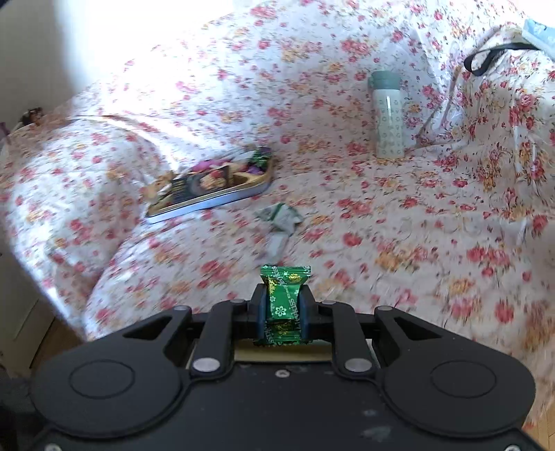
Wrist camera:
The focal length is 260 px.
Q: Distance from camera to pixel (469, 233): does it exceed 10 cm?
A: yes
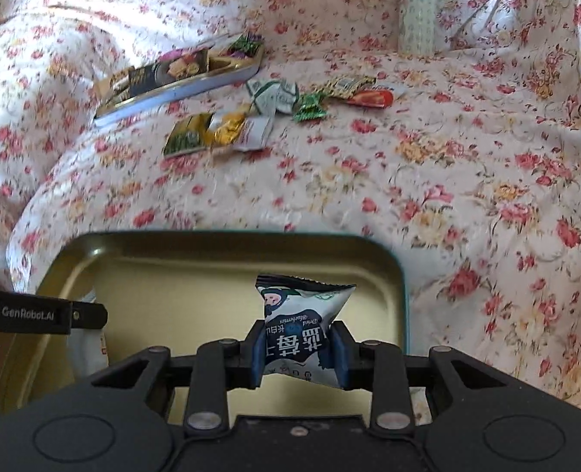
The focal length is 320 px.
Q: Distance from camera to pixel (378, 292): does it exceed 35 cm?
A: no
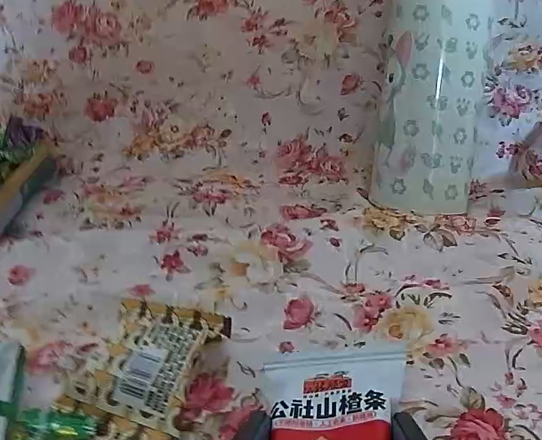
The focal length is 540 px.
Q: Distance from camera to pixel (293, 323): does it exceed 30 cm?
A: no
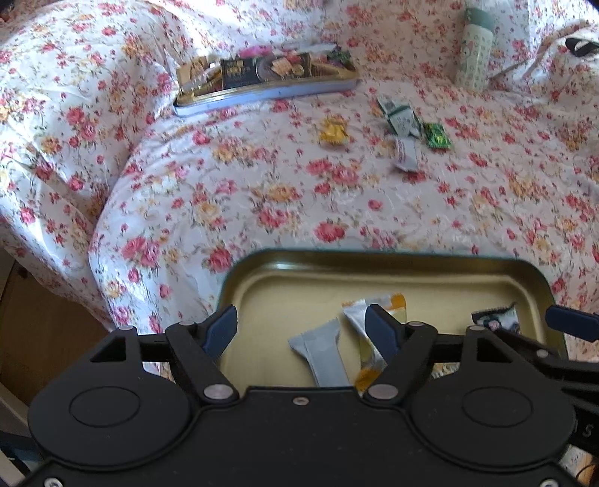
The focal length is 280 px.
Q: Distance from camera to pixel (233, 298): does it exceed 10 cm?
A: yes
